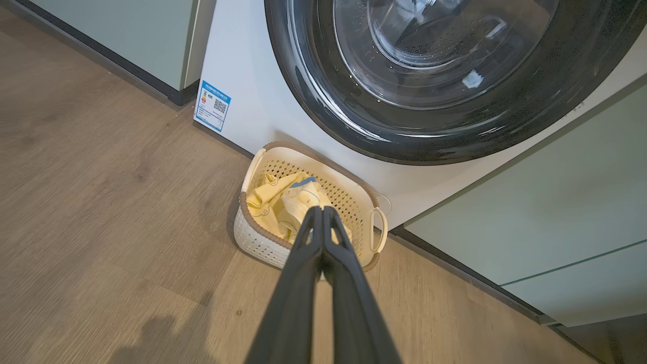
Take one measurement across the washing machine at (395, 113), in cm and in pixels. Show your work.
Actual size ≈ 73.8 cm
Opposite edges: (194, 113), (583, 113)
Apparent size = 583 - 194 = 389 px
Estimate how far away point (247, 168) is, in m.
0.623
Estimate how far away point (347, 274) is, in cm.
7.2
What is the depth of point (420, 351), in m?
0.572
